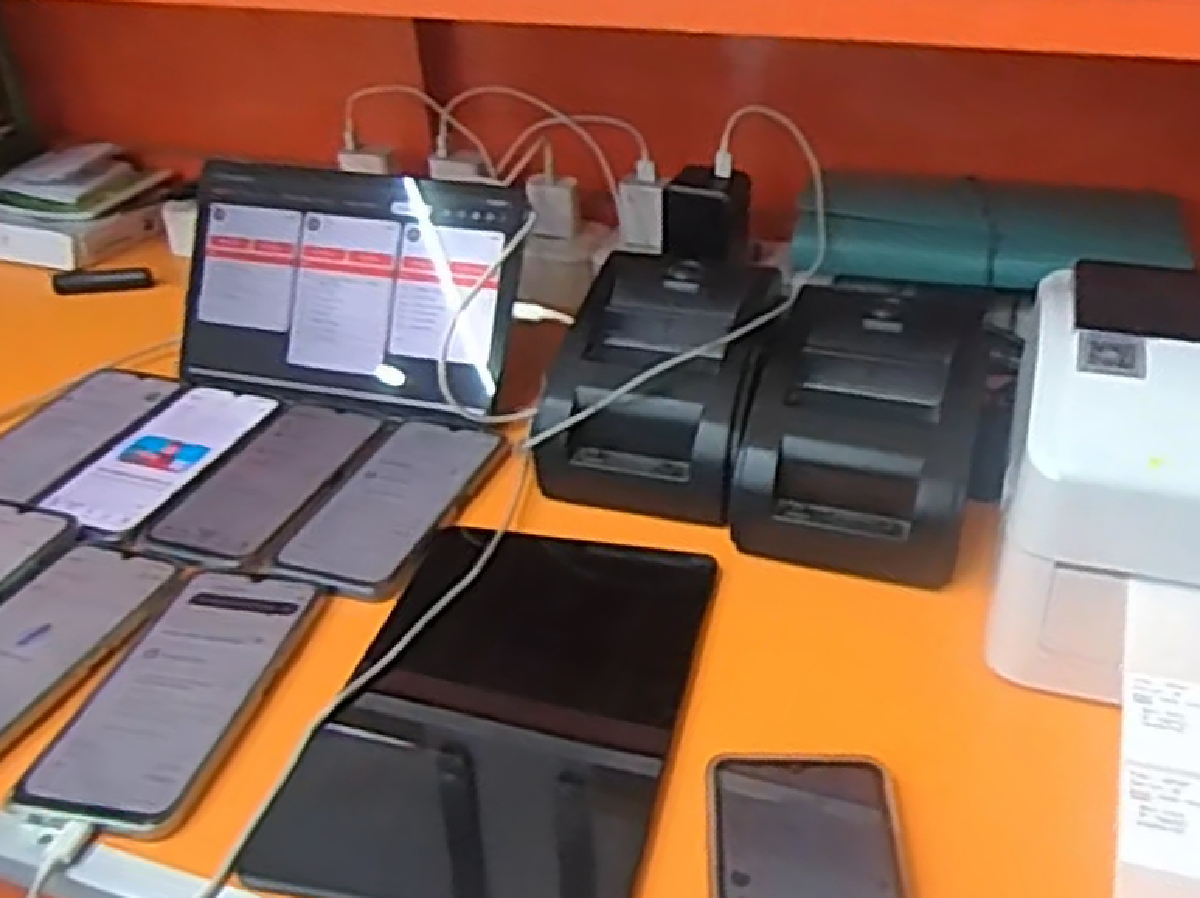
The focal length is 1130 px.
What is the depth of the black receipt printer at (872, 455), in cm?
65.9
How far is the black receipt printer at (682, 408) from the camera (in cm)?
70.4
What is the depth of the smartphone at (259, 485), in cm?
71.2
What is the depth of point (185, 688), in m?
0.554
